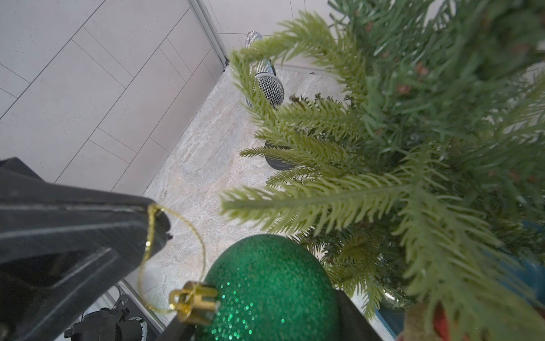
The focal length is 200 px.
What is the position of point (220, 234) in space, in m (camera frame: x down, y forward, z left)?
(0.147, 0.485, 0.128)

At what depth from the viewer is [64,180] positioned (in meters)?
0.493

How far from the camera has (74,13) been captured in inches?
16.93

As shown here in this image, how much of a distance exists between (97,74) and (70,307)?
1.970 feet

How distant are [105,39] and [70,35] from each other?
63mm

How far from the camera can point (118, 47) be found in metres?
0.504

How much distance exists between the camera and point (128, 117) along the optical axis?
0.567 meters

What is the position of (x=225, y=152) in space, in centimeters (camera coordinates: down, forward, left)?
(-4.8, 59.3, 14.0)

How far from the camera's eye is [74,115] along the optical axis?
474 mm

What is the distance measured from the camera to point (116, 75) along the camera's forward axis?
51.6 cm

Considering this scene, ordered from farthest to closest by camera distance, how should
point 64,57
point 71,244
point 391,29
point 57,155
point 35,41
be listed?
1. point 57,155
2. point 64,57
3. point 35,41
4. point 391,29
5. point 71,244

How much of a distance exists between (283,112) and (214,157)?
1.679 ft

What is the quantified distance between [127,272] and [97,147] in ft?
2.049

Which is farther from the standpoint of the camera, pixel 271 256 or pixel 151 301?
pixel 151 301

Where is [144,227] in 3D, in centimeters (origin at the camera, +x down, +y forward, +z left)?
(1.8, 6.4, 4.2)

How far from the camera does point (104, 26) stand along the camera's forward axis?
0.473 meters

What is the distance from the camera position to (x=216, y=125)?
64.9 centimetres

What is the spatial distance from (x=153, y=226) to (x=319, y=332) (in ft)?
0.208

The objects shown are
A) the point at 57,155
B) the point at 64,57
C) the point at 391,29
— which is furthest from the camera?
the point at 57,155

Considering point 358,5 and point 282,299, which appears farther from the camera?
point 358,5

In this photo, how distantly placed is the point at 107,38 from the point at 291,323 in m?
0.667

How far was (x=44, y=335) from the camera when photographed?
7.1 cm
